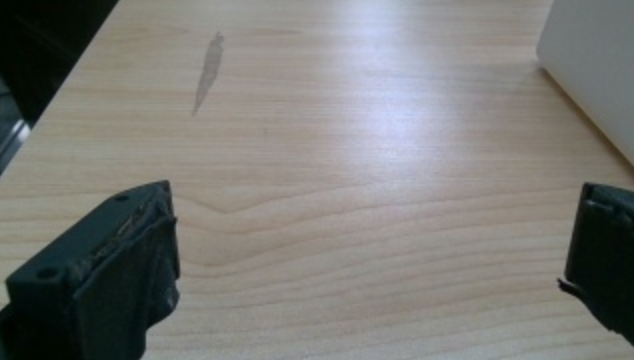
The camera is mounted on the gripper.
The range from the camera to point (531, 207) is 0.177 m.
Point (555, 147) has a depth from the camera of 0.209 m.
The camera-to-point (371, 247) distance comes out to 0.159 m.
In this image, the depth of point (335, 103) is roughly 0.230 m.
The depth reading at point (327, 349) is 0.129 m.
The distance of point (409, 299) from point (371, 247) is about 0.024 m.
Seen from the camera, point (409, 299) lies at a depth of 0.143 m.
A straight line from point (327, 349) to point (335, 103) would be 0.137 m long.
